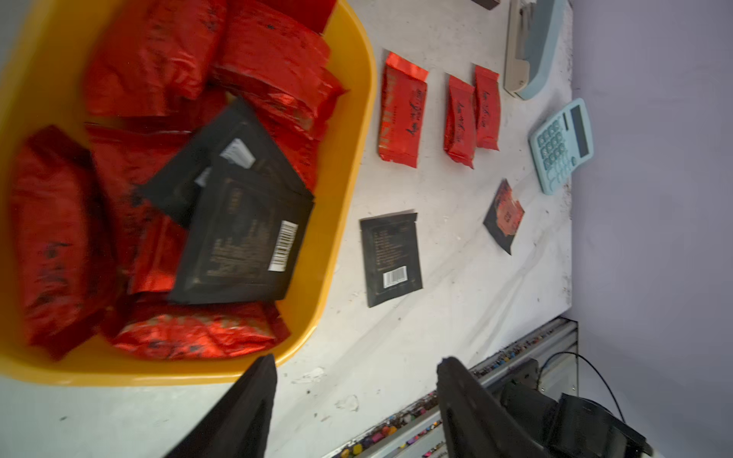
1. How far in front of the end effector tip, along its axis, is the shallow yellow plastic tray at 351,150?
13.2 centimetres.
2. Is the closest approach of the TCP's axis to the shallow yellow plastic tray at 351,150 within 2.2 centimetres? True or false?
False.
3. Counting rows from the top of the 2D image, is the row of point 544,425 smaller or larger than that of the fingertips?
Larger.
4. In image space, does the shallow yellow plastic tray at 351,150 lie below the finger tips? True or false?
False.
